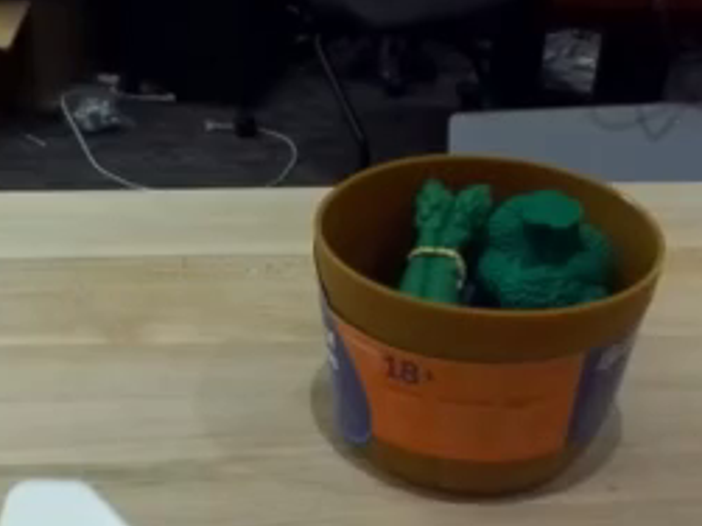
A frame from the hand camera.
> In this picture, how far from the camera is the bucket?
Around 38 cm.
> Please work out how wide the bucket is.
Around 12 cm.
